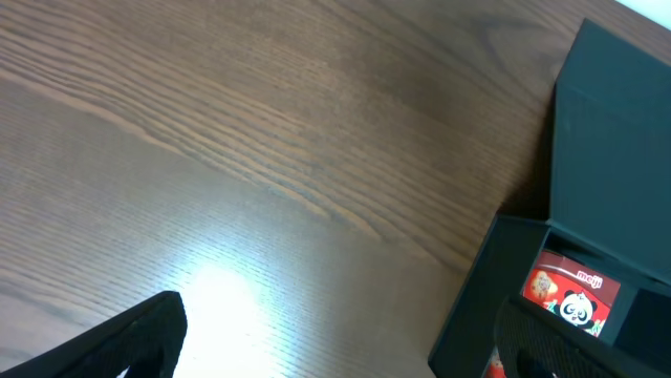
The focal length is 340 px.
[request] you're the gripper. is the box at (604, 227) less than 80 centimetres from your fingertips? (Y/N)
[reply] Y
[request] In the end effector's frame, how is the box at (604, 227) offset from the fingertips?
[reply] right 24.5 centimetres, down 9.5 centimetres, forward 19.3 centimetres
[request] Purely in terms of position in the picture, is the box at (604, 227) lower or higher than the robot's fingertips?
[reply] higher
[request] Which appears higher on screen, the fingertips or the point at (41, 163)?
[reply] the point at (41, 163)
